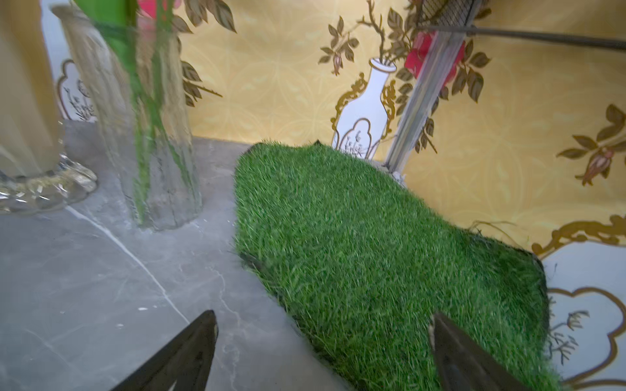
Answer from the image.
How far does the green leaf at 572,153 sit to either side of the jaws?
30.6 centimetres to the right.

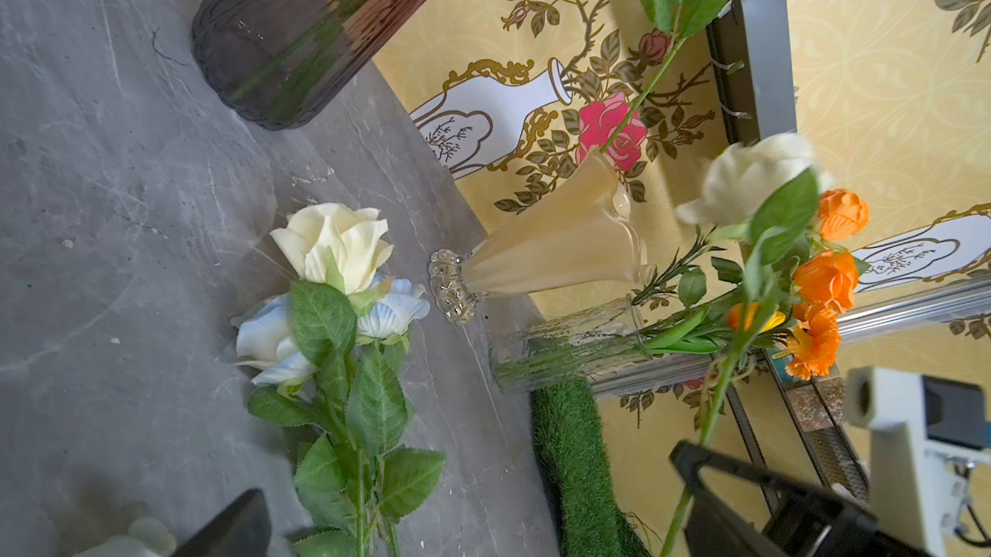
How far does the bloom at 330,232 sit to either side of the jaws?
9.1 centimetres to the left.

